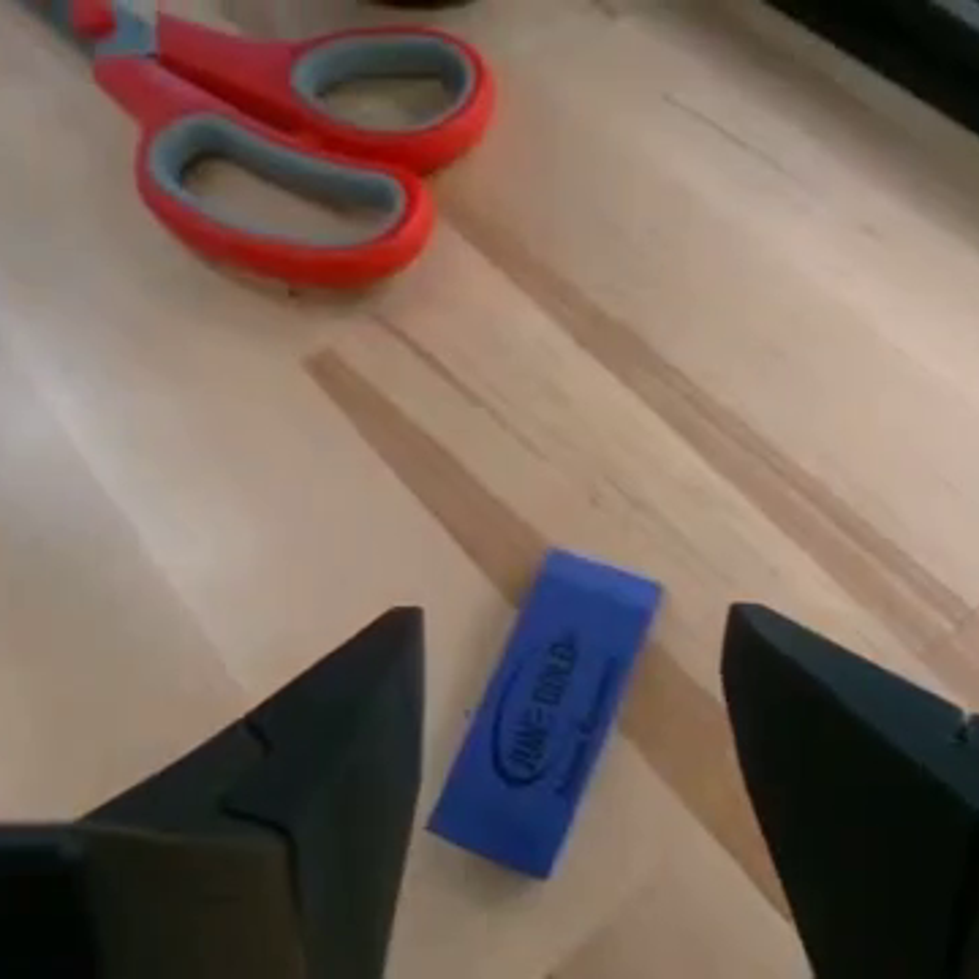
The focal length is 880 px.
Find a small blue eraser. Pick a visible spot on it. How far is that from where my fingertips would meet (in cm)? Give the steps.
Where the fingertips would meet: pixel (587, 639), depth ≈ 10.9 cm
Small blue eraser: pixel (550, 713), depth ≈ 13.8 cm
Ahead = object depth − fingertip depth = 13.8 − 10.9 = 2.9 cm
Right of the fingertips ≈ -0.3 cm
Down from the fingertips ≈ 1.7 cm
Distance = √(ahead² + right² + down²) = √(2.9² + (-0.3)² + 1.7²) = 3.4 cm
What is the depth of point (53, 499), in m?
0.164
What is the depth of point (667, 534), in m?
0.151
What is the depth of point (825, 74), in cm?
19.1
